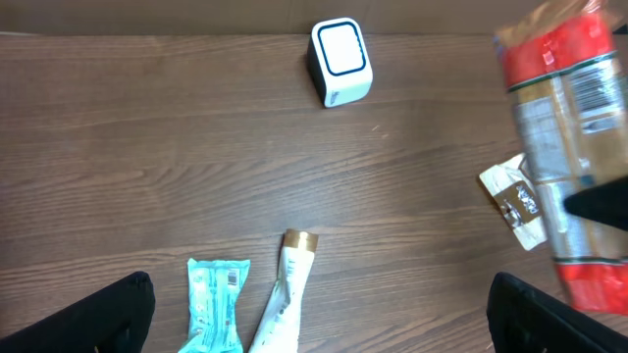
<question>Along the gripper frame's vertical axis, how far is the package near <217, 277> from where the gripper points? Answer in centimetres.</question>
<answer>You'd move 24.6 cm down.</answer>
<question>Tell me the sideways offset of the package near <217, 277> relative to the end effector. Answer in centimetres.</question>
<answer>For the package near <217, 277>: 13.6 cm left.</answer>
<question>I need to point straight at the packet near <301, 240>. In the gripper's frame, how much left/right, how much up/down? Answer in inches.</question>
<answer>Move 0.8 in left and 8.7 in down.</answer>
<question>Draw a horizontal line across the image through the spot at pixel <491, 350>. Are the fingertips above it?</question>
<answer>Yes.</answer>
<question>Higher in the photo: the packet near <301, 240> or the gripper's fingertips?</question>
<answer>In the photo, the packet near <301, 240> appears higher than the gripper's fingertips.</answer>
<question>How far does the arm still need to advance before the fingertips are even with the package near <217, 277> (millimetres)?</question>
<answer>Roughly 262 mm ahead of the tips.</answer>
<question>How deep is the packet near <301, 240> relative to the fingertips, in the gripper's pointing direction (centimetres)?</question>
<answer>31.3 cm more.</answer>
